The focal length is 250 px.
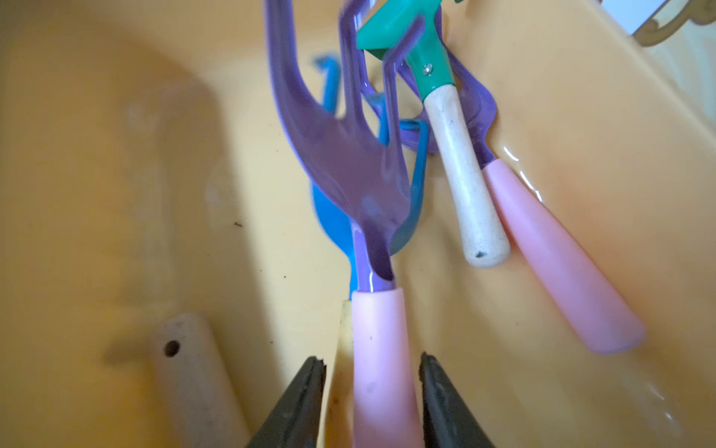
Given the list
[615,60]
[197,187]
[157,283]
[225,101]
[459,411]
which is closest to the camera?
[459,411]

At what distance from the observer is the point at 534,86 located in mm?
138

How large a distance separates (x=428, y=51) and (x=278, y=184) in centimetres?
10.8

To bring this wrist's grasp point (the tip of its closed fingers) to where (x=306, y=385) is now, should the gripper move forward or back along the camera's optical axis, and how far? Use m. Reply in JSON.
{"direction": "back", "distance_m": 0.018}

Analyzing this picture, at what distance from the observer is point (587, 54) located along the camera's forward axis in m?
0.12

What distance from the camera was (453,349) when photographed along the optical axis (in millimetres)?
130

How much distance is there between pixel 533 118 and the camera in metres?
0.14

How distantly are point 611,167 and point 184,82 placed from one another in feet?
0.83

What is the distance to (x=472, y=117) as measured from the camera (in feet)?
0.51

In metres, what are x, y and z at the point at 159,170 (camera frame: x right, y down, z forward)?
(-0.125, -0.031, 0.153)

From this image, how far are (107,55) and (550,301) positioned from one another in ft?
0.90

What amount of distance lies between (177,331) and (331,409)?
75 mm

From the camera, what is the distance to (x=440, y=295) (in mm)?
138

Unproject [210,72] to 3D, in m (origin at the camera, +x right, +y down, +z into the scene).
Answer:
(-0.107, -0.098, 0.172)

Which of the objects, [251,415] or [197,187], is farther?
[197,187]

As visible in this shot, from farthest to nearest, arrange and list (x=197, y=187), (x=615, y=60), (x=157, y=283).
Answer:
(x=197, y=187)
(x=157, y=283)
(x=615, y=60)

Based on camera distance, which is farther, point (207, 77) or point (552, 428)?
point (207, 77)

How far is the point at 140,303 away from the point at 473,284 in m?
0.17

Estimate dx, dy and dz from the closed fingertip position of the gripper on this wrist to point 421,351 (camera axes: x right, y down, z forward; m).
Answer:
(0.028, 0.009, 0.034)

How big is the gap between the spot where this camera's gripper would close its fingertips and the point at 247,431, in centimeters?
6.2

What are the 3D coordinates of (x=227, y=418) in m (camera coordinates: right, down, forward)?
(-0.057, 0.074, 0.103)

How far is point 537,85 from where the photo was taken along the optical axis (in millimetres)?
137

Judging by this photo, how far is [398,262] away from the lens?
0.468 ft

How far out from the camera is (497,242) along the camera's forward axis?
127 millimetres

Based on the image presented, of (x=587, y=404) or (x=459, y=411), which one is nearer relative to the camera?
(x=459, y=411)

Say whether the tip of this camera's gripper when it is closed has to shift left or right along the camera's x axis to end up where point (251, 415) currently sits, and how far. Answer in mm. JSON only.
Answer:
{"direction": "left", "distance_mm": 54}

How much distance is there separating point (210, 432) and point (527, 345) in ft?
0.49
